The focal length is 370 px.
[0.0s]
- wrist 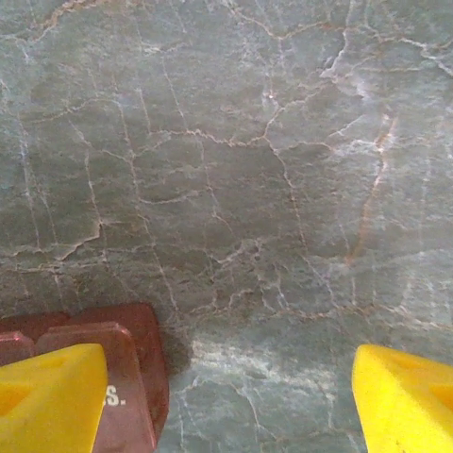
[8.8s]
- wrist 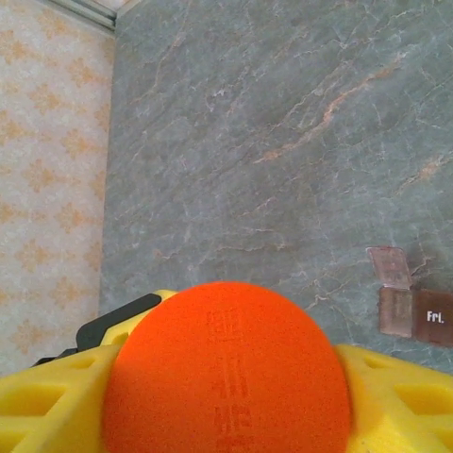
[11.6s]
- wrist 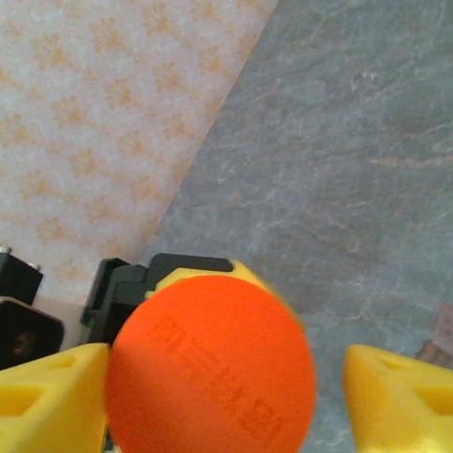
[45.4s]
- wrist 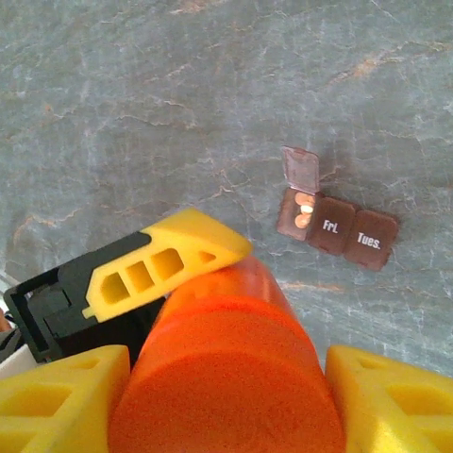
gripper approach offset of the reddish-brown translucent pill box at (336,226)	0.169 metres
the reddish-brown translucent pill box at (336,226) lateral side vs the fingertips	right
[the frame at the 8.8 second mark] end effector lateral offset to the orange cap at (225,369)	0.001 metres left
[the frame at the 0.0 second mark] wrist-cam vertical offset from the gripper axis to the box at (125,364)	0.003 metres down
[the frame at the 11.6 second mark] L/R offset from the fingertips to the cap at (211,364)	0.004 metres left
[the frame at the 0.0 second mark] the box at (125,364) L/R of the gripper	left
